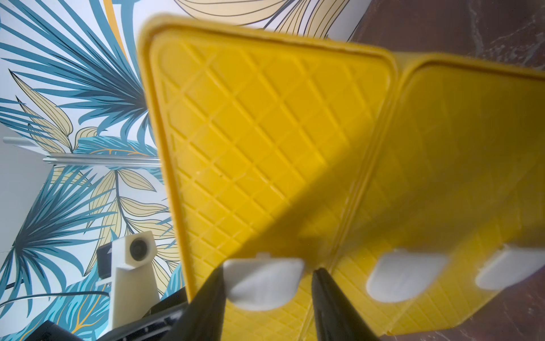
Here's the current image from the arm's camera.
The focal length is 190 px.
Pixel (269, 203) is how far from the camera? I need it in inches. Roughly 3 inches.
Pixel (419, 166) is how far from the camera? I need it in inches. Roughly 3 inches.
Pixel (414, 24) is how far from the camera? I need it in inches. Roughly 9 inches.
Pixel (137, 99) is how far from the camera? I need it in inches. Roughly 21 inches.
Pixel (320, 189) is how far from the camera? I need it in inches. Roughly 3 inches.
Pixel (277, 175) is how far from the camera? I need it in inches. Roughly 3 inches.
